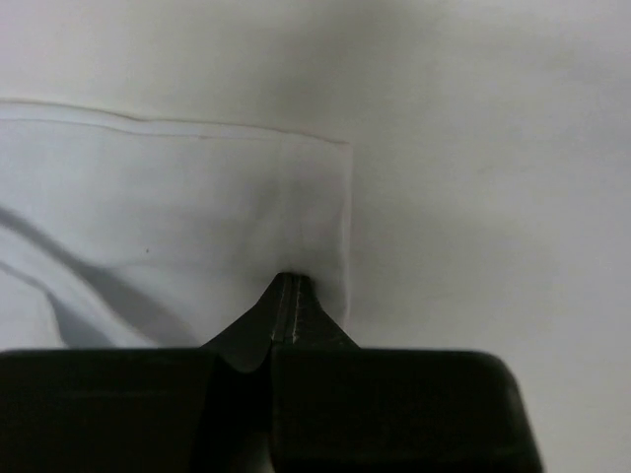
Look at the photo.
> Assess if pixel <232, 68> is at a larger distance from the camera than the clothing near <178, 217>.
no
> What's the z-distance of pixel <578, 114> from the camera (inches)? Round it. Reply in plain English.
Pixel <578, 114> sits 4 in from the camera.
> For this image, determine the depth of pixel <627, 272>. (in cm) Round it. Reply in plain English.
Pixel <627, 272> has a depth from the camera of 13 cm.
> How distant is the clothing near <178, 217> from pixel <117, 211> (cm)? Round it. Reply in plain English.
The straight-line distance between pixel <117, 211> and the clothing near <178, 217> is 2 cm.
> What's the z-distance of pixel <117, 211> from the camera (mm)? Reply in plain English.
The distance from the camera to pixel <117, 211> is 134 mm.
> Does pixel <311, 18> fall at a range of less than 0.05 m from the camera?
no
